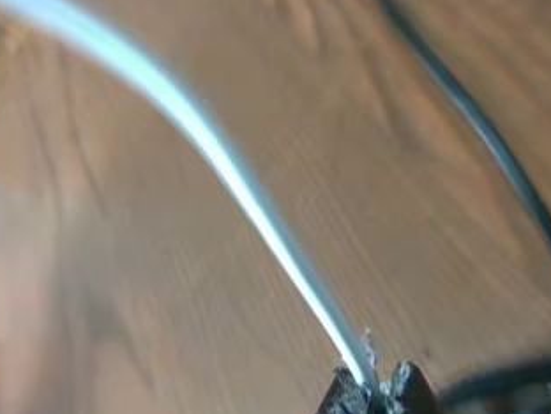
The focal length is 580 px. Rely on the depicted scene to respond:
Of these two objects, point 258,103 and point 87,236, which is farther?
point 87,236

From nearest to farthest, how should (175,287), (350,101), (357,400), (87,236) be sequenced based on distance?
1. (357,400)
2. (350,101)
3. (175,287)
4. (87,236)

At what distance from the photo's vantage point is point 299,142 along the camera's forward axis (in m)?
0.276

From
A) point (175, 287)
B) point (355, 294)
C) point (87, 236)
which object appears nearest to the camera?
point (355, 294)

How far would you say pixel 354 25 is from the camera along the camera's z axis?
10.64 inches

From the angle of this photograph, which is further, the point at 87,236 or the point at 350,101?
the point at 87,236

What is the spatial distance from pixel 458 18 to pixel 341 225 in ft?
0.314

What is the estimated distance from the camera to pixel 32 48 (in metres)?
0.695

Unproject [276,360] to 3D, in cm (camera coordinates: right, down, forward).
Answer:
(0.1, 6.4, 24.4)

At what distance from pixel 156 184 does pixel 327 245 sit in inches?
6.52

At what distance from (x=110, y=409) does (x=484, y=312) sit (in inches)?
9.37

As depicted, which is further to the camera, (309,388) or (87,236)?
(87,236)

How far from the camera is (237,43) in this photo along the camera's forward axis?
34.8 centimetres

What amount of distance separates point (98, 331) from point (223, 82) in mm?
171

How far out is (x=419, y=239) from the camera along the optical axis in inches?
8.04

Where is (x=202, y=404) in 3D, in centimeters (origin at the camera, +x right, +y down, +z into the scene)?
(-3.3, 9.2, 27.3)

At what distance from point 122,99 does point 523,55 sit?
1.081ft

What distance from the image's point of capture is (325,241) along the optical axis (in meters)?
0.242

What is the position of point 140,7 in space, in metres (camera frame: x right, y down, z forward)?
(-0.106, -0.160, 0.485)

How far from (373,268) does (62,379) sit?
26.0cm

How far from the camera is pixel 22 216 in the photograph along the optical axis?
54.8cm

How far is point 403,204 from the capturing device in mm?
215

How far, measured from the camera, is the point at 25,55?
2.341ft
